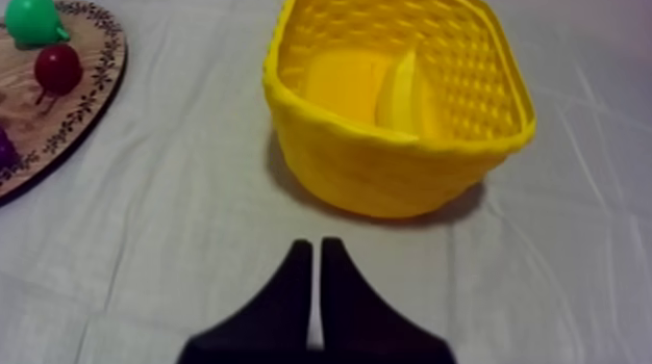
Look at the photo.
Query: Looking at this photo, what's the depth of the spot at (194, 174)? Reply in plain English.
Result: Roughly 11.8 inches from the viewpoint.
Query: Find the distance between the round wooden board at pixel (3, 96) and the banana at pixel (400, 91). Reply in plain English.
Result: It's about 16.0 inches.
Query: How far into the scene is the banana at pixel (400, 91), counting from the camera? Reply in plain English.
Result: Roughly 14.6 inches.
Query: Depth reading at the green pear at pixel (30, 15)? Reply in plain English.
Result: Around 12.6 inches.
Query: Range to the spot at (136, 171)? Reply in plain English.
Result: 11.5 inches from the camera.
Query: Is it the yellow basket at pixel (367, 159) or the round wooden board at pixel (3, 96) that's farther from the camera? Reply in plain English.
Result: The round wooden board is further.
